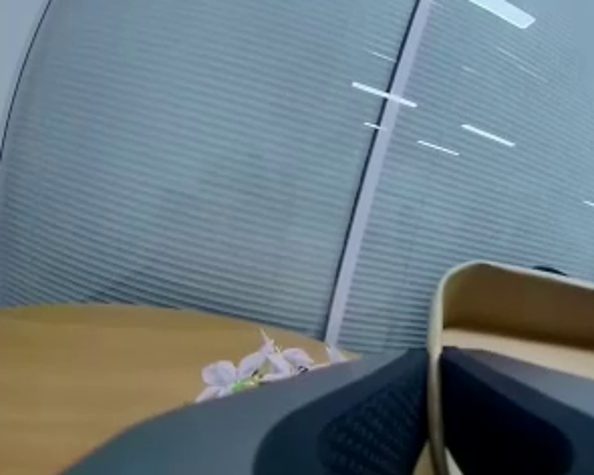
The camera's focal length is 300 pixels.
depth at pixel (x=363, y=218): 744 mm
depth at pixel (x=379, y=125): 706 mm
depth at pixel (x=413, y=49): 659 mm
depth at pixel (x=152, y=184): 775 mm
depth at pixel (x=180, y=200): 776 mm
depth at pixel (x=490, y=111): 673 mm
